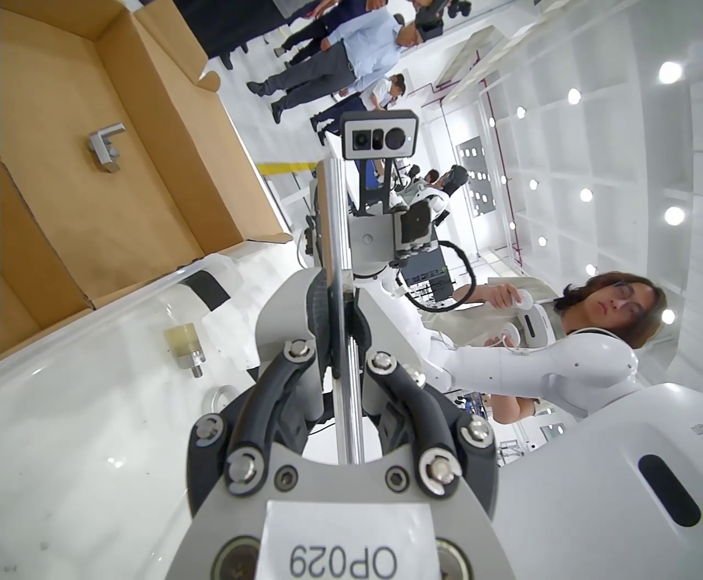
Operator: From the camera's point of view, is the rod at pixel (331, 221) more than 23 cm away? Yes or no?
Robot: no
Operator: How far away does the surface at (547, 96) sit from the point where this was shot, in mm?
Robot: 3673 mm
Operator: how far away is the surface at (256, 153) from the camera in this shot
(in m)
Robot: 2.066 m
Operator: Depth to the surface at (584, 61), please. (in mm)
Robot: 2877 mm
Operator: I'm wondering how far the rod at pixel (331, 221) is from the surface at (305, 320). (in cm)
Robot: 4.9 cm
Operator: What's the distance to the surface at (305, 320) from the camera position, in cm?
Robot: 9.9 cm
